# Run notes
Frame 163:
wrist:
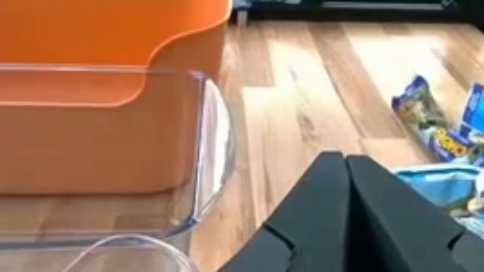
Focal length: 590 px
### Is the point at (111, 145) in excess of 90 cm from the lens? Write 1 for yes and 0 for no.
0

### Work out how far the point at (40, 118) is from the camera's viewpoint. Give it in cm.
35.8

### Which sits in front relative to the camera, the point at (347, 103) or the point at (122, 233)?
point at (122, 233)

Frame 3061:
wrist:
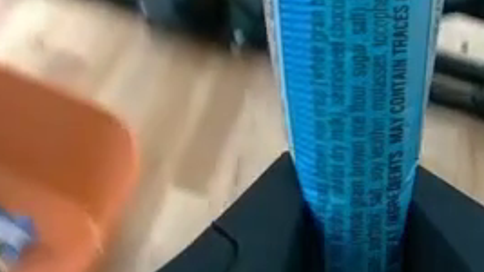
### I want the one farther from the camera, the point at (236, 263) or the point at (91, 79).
point at (91, 79)

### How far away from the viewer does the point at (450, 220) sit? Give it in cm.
7.5

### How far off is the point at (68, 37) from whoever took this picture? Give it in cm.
63.7

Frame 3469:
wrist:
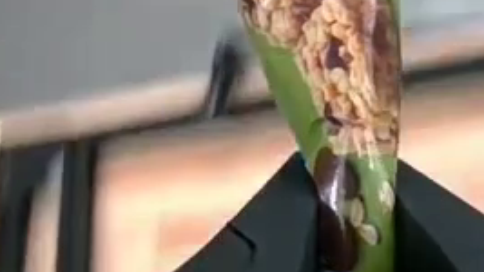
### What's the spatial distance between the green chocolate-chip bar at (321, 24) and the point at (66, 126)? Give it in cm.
47.6

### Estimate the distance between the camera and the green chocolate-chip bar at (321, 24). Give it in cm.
8.8

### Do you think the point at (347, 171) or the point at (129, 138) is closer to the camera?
point at (347, 171)

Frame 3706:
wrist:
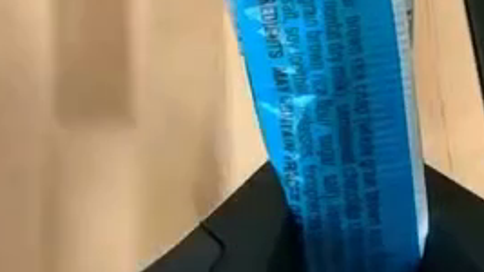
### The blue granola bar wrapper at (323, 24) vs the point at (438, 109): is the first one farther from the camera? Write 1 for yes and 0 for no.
0

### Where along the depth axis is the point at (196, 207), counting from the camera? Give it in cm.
30.4

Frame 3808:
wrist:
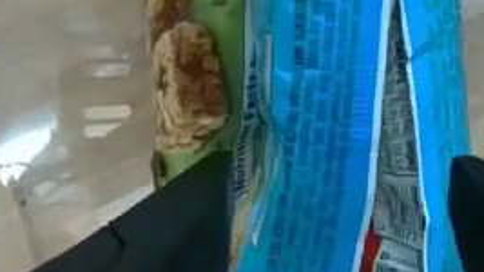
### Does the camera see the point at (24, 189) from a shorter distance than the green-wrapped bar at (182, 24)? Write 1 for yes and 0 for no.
0

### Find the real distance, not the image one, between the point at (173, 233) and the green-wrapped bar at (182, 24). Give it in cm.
6.8

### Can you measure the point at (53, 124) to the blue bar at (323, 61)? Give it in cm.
8.7

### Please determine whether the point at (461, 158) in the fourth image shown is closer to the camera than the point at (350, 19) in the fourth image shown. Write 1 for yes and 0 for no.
0

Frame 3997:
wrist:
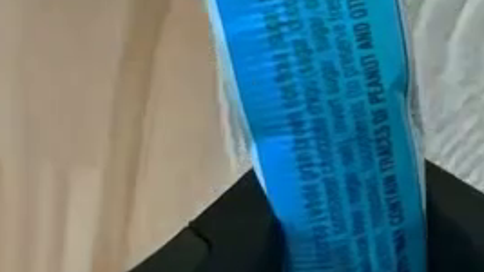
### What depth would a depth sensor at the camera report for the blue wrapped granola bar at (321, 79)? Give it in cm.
7.3

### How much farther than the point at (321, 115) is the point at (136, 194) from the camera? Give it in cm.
11.3

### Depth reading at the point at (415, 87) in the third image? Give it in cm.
47.3

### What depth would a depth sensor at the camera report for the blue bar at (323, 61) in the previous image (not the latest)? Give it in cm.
11.2

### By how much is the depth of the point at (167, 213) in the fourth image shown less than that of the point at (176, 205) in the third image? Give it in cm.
17.7

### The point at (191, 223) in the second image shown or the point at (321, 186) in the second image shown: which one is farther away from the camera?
point at (191, 223) in the second image shown

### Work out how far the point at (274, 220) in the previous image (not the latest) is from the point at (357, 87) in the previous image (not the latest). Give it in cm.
3.2

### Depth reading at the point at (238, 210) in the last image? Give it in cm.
8.0

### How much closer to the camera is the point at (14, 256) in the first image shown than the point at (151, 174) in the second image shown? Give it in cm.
18.2

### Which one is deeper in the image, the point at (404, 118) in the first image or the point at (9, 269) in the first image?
point at (404, 118) in the first image

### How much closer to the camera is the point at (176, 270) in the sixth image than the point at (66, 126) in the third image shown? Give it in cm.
47.0

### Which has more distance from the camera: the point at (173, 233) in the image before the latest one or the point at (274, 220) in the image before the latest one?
point at (274, 220) in the image before the latest one

